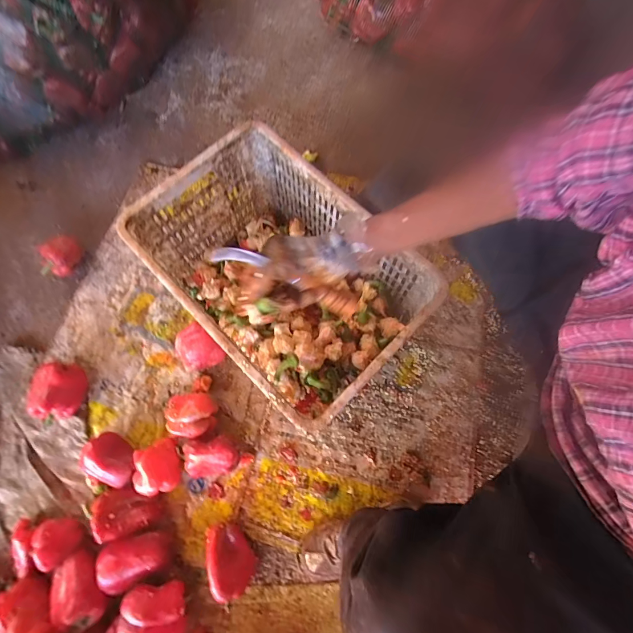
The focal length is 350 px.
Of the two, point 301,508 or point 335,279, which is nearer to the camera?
point 335,279

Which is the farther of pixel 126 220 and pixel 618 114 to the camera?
pixel 126 220

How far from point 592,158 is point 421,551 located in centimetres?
36.2

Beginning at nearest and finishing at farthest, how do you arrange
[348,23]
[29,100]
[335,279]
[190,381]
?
[335,279], [190,381], [29,100], [348,23]

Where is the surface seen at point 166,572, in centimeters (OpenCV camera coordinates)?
(-29.9, 51.3, 70.2)

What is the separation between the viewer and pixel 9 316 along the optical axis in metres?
0.896

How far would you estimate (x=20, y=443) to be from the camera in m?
0.788

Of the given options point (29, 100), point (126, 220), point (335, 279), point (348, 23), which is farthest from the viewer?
point (348, 23)

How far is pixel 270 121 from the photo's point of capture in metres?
1.105

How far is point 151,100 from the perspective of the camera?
3.785ft

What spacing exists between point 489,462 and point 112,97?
1436mm

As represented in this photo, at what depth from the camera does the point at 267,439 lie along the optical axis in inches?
31.08

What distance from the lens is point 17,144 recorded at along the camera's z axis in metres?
0.992

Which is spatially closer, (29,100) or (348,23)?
(29,100)

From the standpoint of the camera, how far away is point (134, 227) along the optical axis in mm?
659

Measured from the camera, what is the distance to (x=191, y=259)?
2.784 feet

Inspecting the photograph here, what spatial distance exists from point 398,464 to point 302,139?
36.51 inches

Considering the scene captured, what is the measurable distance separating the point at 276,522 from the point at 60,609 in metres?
0.401

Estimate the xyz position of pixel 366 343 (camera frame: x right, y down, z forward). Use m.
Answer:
(0.104, 0.056, 0.731)

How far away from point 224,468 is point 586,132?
2.491 ft

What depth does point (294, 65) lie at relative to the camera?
1.187m

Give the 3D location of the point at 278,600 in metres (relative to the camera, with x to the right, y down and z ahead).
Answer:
(-0.075, 0.564, 0.698)

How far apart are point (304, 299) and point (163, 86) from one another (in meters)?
1.165
